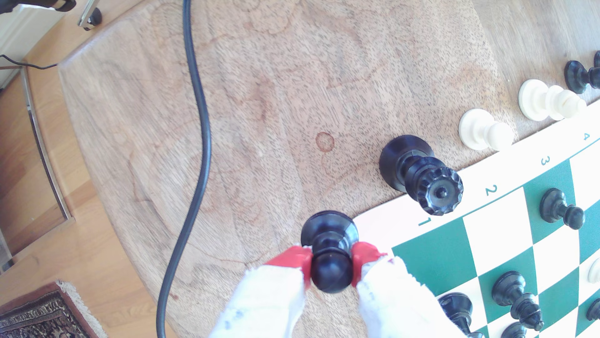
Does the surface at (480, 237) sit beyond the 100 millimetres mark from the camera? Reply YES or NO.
YES.

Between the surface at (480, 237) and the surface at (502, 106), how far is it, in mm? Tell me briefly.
Looks like 64 millimetres.

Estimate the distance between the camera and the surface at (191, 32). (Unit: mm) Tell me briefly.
145 millimetres, roughly.

